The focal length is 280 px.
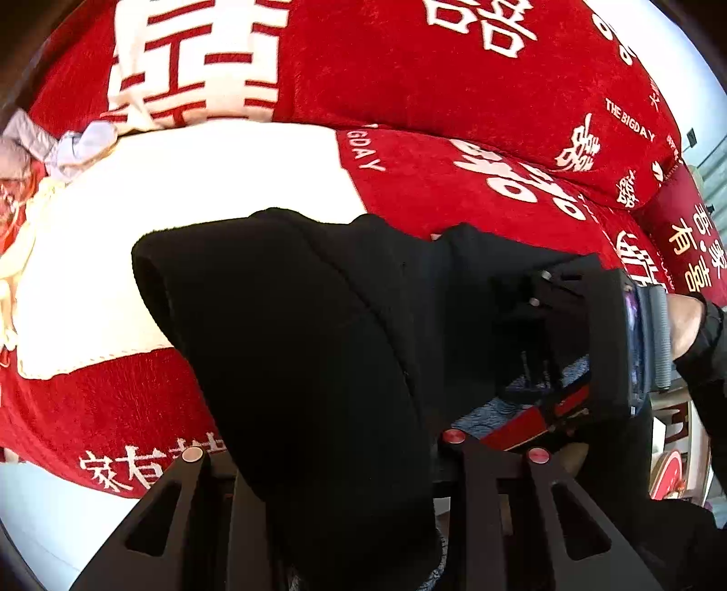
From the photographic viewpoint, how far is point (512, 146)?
0.48 metres

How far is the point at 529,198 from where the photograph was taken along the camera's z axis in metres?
0.43

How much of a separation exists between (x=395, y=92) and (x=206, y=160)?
318mm

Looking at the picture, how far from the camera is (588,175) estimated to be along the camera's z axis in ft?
1.73

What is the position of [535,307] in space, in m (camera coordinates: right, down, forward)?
(0.160, -0.001, 0.229)

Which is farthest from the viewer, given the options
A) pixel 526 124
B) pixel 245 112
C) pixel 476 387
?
pixel 526 124

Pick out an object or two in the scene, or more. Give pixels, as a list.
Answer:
- red sofa cover (454, 68)

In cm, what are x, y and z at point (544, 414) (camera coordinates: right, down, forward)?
(16.0, 9.4, 20.0)

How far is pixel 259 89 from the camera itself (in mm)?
323

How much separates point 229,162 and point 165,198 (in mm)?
100

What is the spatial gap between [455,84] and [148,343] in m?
0.57

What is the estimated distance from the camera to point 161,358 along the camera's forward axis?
8.02 inches

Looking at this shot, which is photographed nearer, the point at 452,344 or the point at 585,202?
the point at 452,344

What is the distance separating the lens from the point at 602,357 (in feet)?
0.37

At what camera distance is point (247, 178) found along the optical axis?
305 millimetres

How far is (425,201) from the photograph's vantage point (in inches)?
13.69

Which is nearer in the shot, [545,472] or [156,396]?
[545,472]

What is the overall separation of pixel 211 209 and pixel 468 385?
33.1 centimetres
